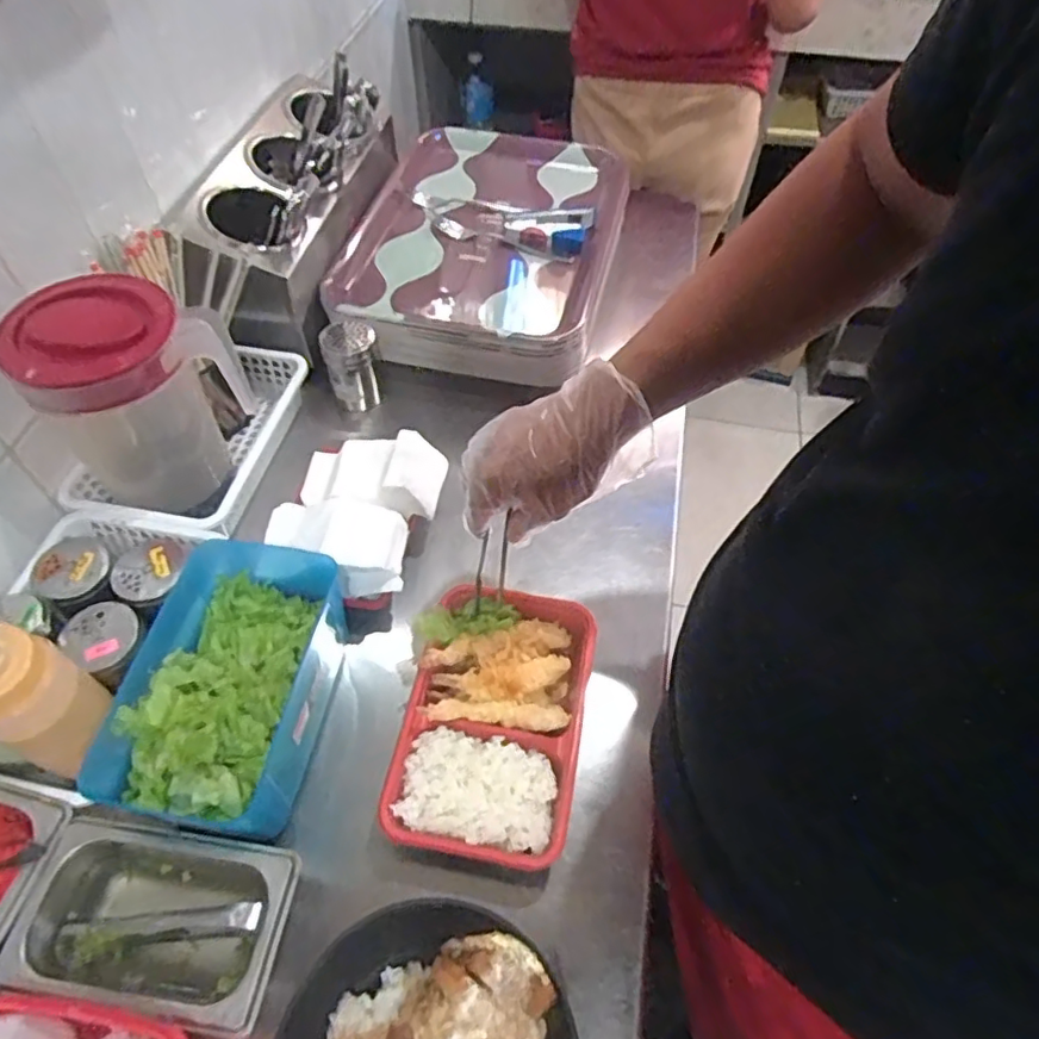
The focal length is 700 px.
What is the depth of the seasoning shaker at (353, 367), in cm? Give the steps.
Edge pixels: (345, 320), (353, 414)
True span ~ 11.0 cm
Apparent span = sqrt((353 - 345)**2 + (414 - 320)**2) = 94 px
Depth = focal length * true span / apparent span = 700 * 11.0 / 94 = 81.9 cm
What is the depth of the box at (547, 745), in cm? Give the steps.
Edge pixels: (516, 590), (464, 859)
True span ~ 22.6 cm
Apparent span = sqrt((516 - 464)**2 + (859 - 590)**2) = 274 px
Depth = focal length * true span / apparent span = 700 * 22.6 / 274 = 57.7 cm
